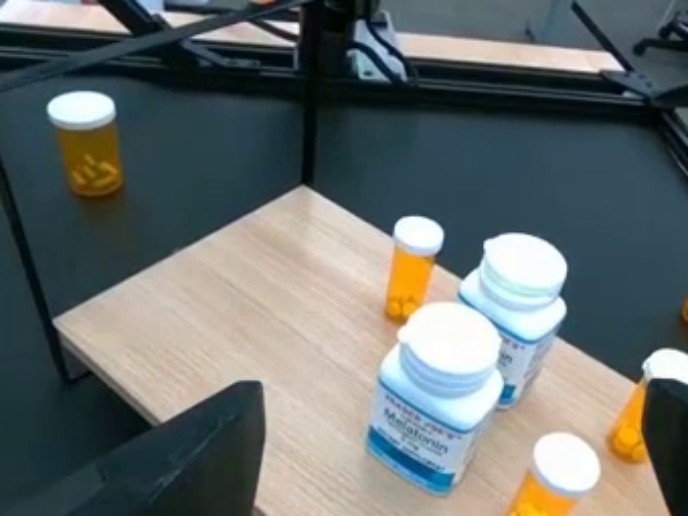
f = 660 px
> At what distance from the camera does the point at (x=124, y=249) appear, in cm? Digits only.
47.9
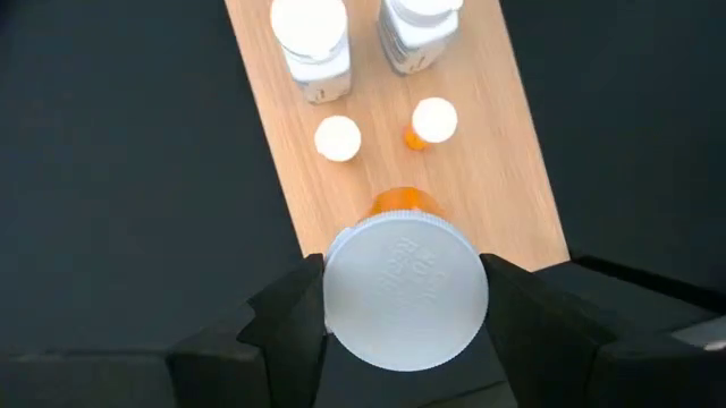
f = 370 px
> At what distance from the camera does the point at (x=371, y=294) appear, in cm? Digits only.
9.7
